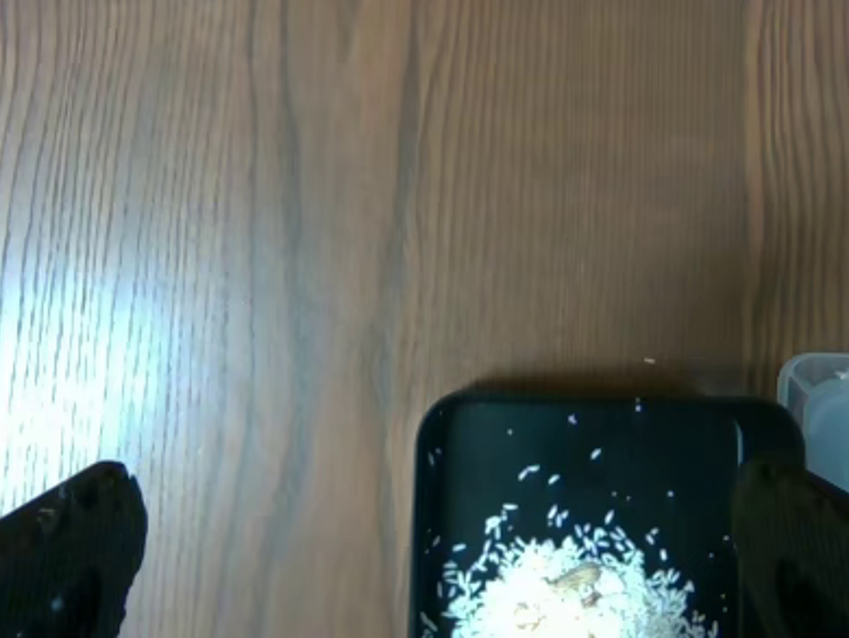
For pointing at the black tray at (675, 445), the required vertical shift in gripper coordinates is down.
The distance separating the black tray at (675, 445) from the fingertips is 31.1 centimeters.
